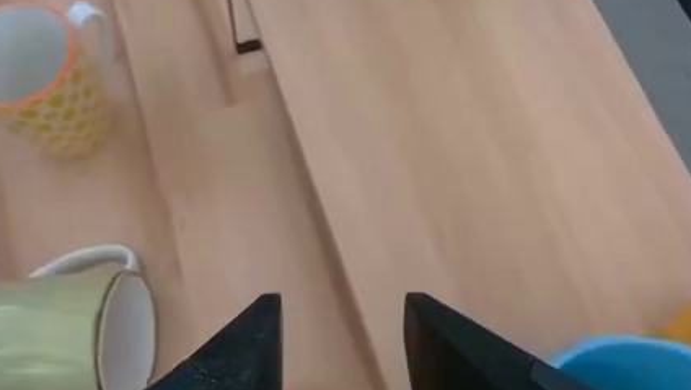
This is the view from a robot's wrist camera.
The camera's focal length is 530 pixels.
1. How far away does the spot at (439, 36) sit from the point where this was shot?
Measured from the camera, the spot at (439, 36) is 32.2cm away.
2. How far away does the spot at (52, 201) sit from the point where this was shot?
Measured from the camera, the spot at (52, 201) is 41.6cm away.
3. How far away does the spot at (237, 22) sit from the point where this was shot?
Measured from the camera, the spot at (237, 22) is 49.0cm away.
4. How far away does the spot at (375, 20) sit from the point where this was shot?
Measured from the camera, the spot at (375, 20) is 32.3cm away.
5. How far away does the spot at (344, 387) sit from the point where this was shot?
Measured from the camera, the spot at (344, 387) is 39.0cm away.
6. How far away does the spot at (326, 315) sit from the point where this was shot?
Measured from the camera, the spot at (326, 315) is 40.6cm away.
